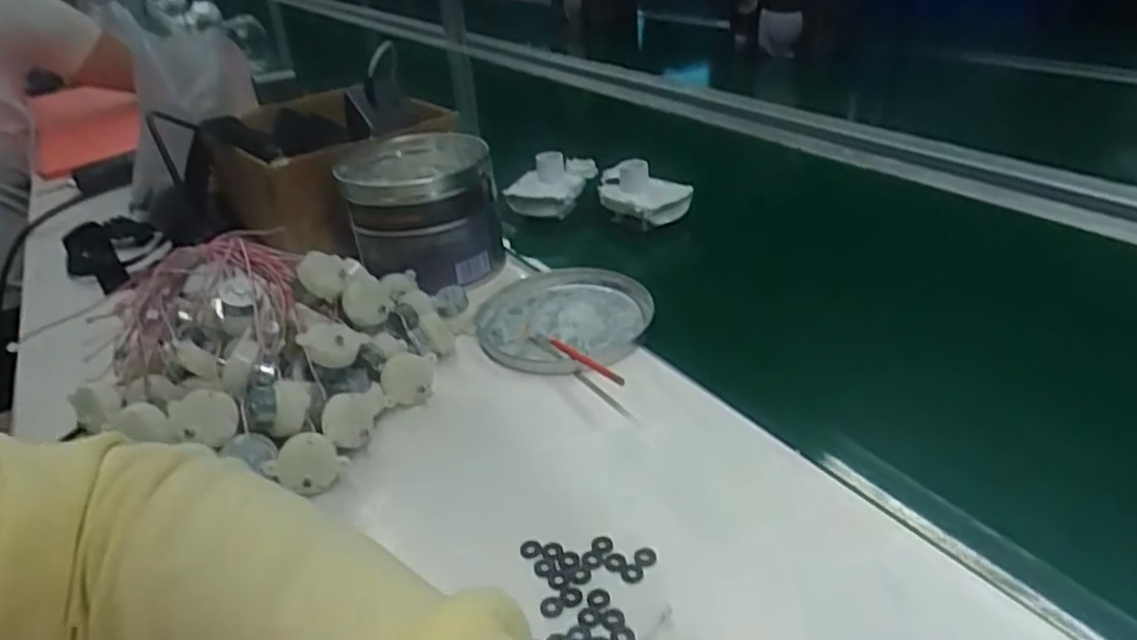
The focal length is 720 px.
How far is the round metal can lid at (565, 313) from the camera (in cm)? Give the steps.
Edges: (478, 342), (653, 301)
Actual span: about 13.8 cm
Apparent span = sqrt((653 - 478)^2 + (342 - 301)^2) = 180 px
Depth = focal length * actual span / apparent span = 720 * 13.8 / 180 = 55.2 cm
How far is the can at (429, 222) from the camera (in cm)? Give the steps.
Edges: (339, 192), (496, 192)
Actual span: about 13.8 cm
Apparent span = 496 - 339 = 157 px
Depth = focal length * actual span / apparent span = 720 * 13.8 / 157 = 63.3 cm
